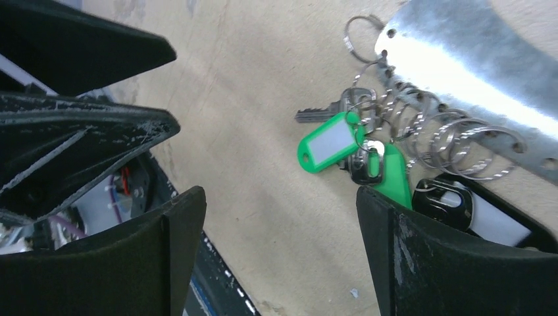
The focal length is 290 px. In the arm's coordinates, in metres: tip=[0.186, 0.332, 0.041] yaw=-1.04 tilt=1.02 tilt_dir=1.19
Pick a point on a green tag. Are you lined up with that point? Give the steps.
Green tag: at (328, 145)
Where the gripper would land, going straight down: (318, 182)
Gap right in the picture ≈ 0.011 m
Gap up in the picture ≈ 0.024 m
Picture right, in the arm's axes = (cos(yaw), sin(yaw)) = (cos(-1.04), sin(-1.04)) = (0.506, -0.862)
Picture up, in the arm's axes = (-sin(yaw), cos(yaw)) = (0.862, 0.506)
Move = gap right * picture right + gap up * picture up = 0.011 * (0.506, -0.862) + 0.024 * (0.862, 0.506) = (0.026, 0.003) m
Goal = tip + move = (0.186, 0.332) + (0.026, 0.003) = (0.212, 0.335) m
Distance to move = sqrt(0.026^2 + 0.003^2) = 0.026 m
Lined up (within 0.02 m)? 0.026 >= 0.02, so no
